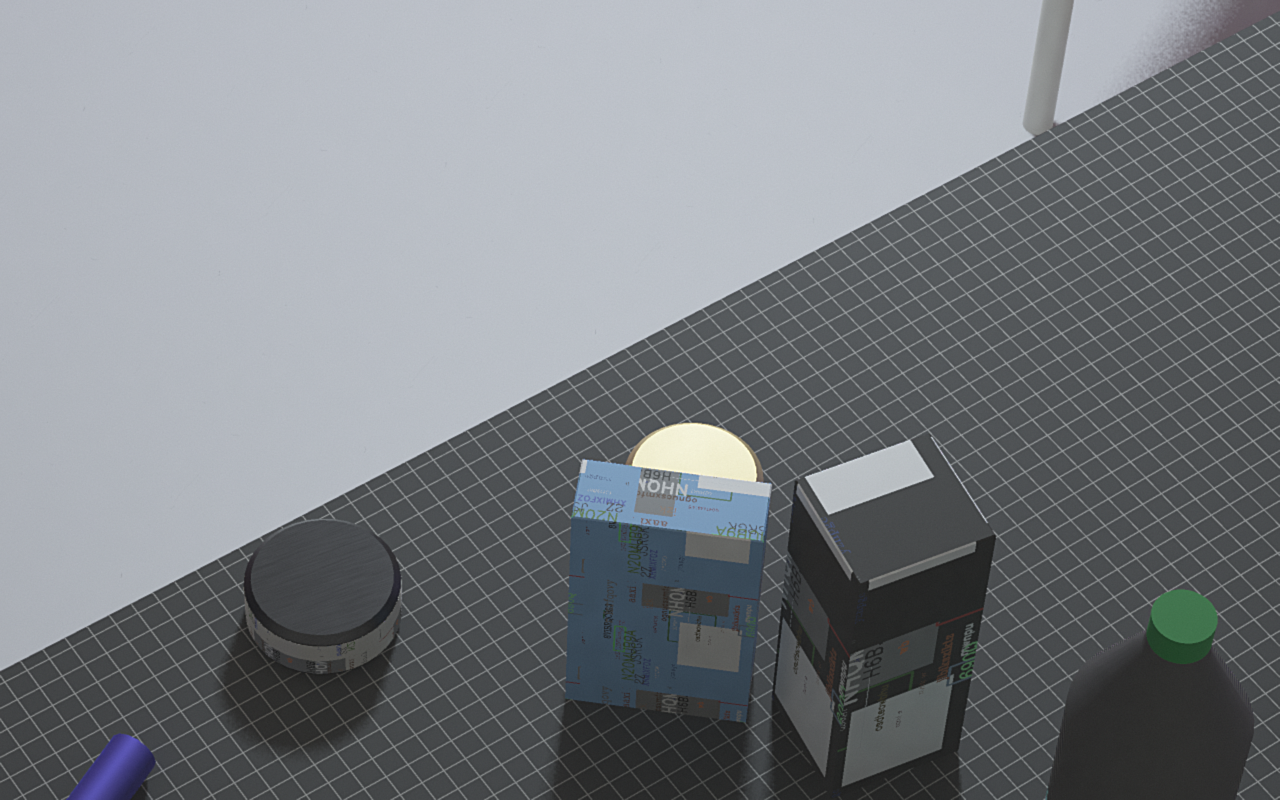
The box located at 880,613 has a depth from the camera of 6.3 ft.
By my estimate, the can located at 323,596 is 6.8 ft from the camera.
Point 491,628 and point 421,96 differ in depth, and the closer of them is point 491,628.
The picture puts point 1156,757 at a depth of 5.8 ft.
